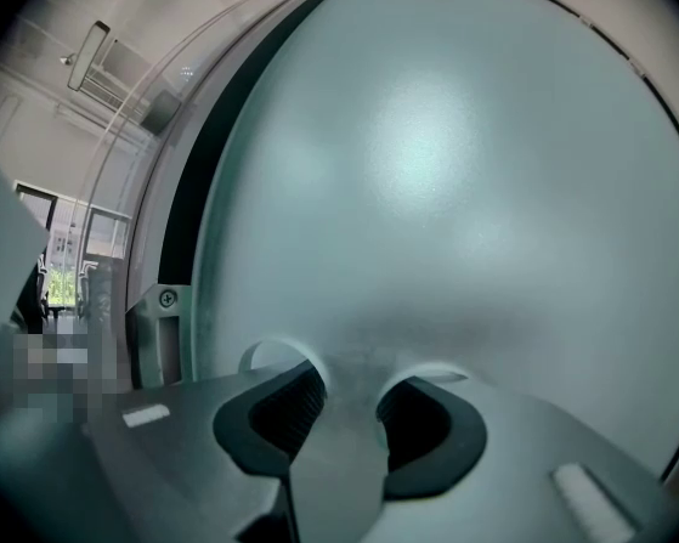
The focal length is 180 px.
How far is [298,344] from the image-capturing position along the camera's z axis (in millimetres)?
114

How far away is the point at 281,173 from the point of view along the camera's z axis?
0.383 ft

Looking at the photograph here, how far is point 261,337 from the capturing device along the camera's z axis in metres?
0.121

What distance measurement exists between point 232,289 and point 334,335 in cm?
8.2

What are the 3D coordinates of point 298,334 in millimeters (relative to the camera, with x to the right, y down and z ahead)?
(-27, 41, 114)

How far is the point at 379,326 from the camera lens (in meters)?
0.102

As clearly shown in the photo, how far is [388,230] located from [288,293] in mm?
73

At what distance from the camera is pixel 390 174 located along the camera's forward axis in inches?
3.97

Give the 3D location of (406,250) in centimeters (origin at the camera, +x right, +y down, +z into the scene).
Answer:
(3.8, -1.2, 9.9)

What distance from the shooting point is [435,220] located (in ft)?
0.313

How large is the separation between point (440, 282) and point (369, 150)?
93mm

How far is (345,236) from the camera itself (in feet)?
0.352

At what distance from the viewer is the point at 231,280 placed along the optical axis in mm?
127

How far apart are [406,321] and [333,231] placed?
6.8 centimetres

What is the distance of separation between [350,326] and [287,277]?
0.163 feet

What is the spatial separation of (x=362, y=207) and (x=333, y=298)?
0.057 metres

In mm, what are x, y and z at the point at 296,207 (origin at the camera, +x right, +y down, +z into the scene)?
(-28, -41, 114)

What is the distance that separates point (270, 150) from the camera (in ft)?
0.390
